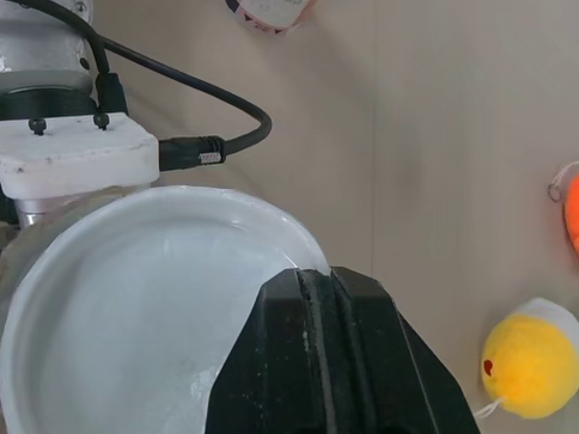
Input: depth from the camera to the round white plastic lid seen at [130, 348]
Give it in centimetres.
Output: Approximately 10 cm.
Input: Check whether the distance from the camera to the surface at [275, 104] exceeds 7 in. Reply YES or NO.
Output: YES.
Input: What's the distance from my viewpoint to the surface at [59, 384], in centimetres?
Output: Approximately 9 cm.
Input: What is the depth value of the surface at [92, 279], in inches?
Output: Approximately 4 in.
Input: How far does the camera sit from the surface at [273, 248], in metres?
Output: Approximately 0.10 m.
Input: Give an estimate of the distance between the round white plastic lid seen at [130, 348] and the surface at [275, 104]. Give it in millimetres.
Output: Approximately 235 mm.
